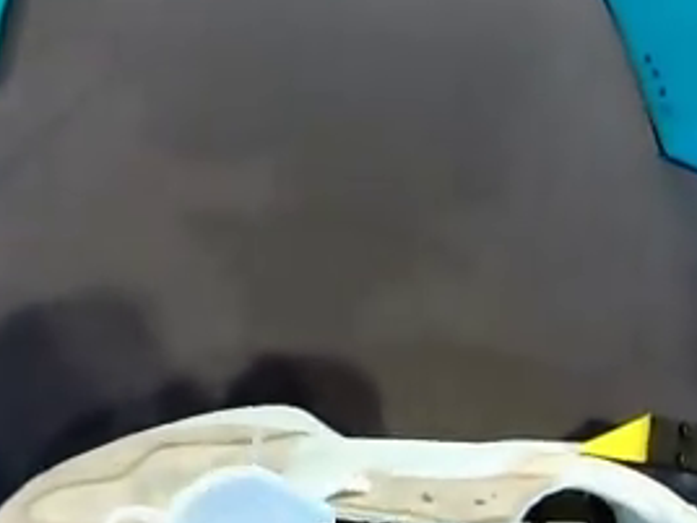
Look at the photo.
The estimated depth of the spot at (79,102) from the camera is 26 centimetres.
From the viewpoint of this photo, the spot at (178,474) is 17 centimetres away.
Of the two, the spot at (196,464) and the spot at (589,238), the farther is the spot at (589,238).
The spot at (45,74) is at a depth of 26 centimetres.
Judging by eye, the spot at (282,126) is 27 centimetres from the camera.
From where the picture was taken, the spot at (607,342) is about 28 centimetres away.
The spot at (196,464) and the spot at (589,238) sit about 24 centimetres from each other.
